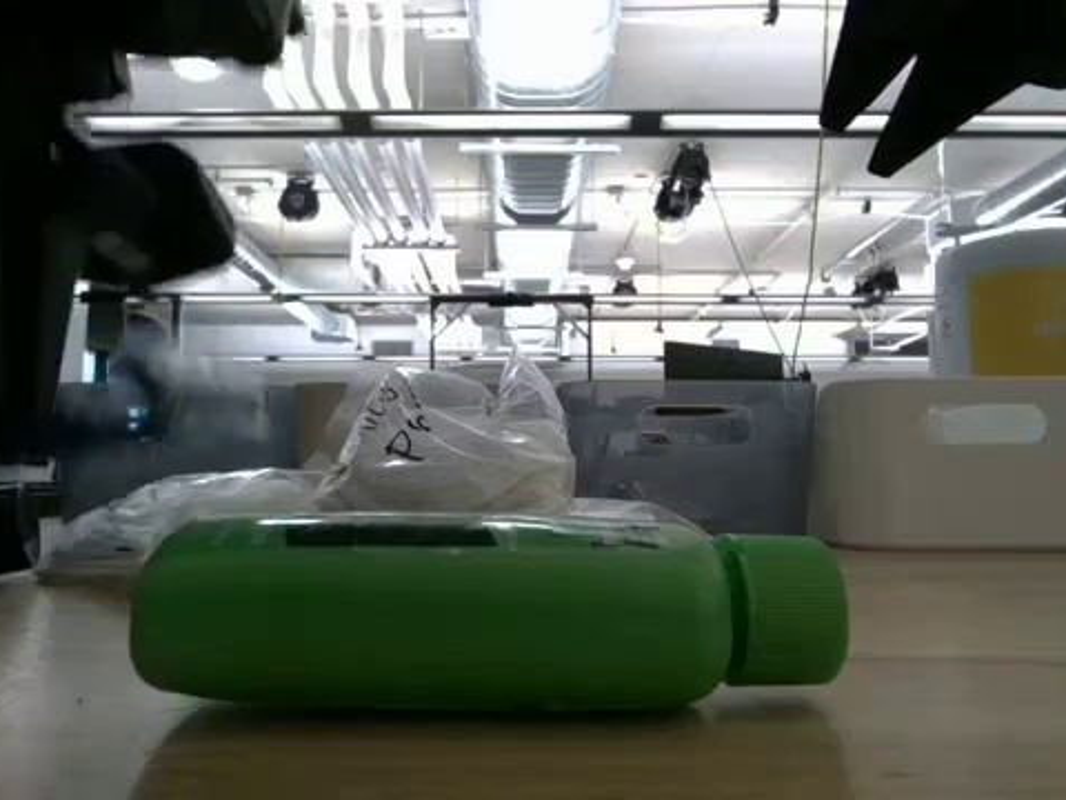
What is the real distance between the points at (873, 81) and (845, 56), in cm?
1.7
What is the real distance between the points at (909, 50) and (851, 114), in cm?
2.8
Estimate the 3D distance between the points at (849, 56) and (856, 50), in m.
0.003
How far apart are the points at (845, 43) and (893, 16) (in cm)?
1.9
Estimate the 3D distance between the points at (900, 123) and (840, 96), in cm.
6.2
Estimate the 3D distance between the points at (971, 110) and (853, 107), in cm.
7.3
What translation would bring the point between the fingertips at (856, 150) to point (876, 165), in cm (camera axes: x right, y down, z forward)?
1.8, 0.0, 1.9
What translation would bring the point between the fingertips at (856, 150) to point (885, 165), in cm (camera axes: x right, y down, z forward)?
2.1, 0.1, 1.7
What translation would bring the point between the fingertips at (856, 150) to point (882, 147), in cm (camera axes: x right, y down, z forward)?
2.1, -0.7, 1.8
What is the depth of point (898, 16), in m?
0.266
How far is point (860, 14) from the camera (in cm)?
27.7
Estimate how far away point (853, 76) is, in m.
0.281
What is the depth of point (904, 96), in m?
0.330
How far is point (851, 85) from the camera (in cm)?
28.2
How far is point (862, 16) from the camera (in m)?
0.277
